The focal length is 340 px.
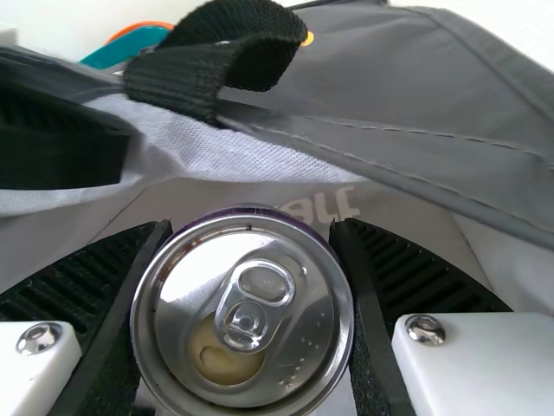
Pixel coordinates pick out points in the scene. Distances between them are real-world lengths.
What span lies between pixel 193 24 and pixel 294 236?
117 mm

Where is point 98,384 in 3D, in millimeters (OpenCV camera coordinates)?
(-35, 34, 65)

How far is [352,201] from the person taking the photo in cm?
34.8

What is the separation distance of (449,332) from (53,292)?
3.42 inches

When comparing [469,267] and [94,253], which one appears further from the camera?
[469,267]

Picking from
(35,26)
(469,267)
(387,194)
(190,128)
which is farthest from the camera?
(35,26)

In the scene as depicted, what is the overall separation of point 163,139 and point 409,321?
4.19 inches

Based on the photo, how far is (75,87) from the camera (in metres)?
0.122

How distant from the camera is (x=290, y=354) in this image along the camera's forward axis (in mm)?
86

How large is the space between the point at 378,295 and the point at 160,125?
0.318 feet

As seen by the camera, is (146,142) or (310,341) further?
(146,142)

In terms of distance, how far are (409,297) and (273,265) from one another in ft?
0.108

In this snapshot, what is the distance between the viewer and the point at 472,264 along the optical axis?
28.5cm

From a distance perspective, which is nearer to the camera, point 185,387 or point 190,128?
point 185,387

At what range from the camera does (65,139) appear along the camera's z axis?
4.28 inches

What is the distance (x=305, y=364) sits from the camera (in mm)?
86

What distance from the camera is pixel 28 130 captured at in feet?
0.334

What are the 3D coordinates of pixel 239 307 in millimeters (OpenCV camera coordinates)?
(-9, 25, 84)

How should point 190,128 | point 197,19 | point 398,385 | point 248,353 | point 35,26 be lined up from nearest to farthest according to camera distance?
point 398,385, point 248,353, point 190,128, point 197,19, point 35,26

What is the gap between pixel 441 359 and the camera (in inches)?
2.34

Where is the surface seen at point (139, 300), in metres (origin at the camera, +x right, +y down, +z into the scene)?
(-0.034, 0.023, 0.083)

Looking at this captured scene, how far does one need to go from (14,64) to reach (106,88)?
29mm

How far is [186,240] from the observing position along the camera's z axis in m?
0.088
